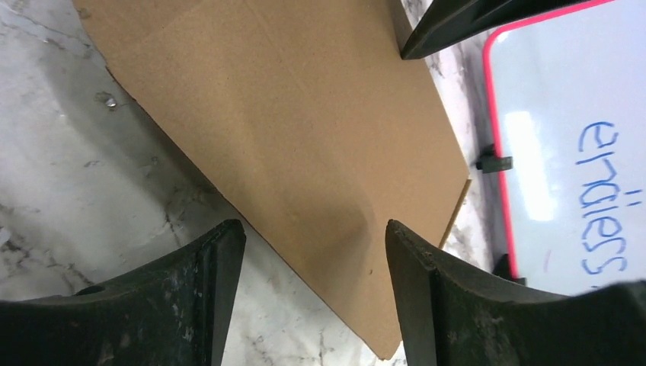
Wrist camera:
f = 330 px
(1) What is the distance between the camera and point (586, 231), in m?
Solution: I'd estimate 0.368 metres.
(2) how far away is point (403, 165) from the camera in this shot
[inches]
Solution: Point (403, 165) sits about 7.0 inches away.
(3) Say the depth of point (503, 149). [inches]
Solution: Around 13.7 inches.
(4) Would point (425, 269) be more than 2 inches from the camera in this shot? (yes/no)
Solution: Yes.
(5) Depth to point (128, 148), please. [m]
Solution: 0.132 metres or so.
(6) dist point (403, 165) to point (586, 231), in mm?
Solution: My estimate is 323 millimetres.
